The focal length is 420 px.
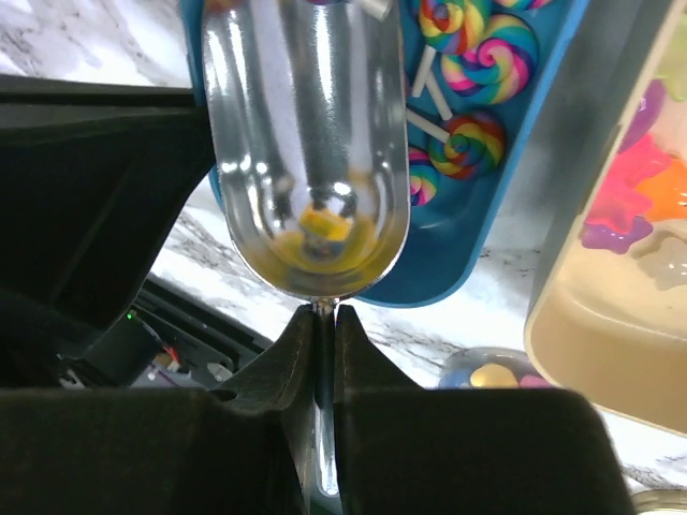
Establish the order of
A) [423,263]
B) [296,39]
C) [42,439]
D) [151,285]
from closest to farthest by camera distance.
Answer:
1. [42,439]
2. [296,39]
3. [423,263]
4. [151,285]

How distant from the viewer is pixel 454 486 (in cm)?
3.0

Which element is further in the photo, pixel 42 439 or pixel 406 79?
pixel 406 79

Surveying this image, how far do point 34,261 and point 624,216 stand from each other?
17.1 cm

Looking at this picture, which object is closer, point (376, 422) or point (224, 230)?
point (376, 422)

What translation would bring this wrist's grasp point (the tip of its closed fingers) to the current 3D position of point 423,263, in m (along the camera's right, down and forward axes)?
(0.037, -0.018, 0.020)

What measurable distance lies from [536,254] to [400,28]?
107 mm

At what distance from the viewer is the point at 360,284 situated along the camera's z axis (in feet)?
0.441

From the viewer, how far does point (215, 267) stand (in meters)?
0.286

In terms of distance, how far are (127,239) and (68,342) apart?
0.109 ft

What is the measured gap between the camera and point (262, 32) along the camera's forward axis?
0.379 feet

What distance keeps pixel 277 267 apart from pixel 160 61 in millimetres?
123

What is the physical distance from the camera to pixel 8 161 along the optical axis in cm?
9.3

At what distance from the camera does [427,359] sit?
25.6 cm

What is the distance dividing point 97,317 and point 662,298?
0.195 m

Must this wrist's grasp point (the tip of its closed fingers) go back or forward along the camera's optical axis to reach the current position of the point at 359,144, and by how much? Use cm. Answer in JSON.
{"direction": "back", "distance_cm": 2.4}

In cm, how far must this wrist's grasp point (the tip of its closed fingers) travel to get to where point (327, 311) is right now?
1.8

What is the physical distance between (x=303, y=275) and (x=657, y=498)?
0.870 feet

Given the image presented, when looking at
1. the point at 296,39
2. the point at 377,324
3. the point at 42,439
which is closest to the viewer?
the point at 42,439

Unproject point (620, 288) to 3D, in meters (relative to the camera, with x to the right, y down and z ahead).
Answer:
(0.107, 0.011, 0.162)

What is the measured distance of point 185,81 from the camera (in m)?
0.190

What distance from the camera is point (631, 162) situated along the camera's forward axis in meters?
0.123

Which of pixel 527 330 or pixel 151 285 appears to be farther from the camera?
pixel 151 285

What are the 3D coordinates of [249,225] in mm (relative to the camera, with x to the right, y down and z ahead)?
(-31, -11, 135)

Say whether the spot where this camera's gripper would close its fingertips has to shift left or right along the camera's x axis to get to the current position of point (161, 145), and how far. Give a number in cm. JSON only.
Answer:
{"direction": "left", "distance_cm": 4.9}

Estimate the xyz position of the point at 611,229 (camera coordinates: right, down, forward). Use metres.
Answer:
(0.091, -0.011, 0.143)

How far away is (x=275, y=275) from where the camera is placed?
0.134 m
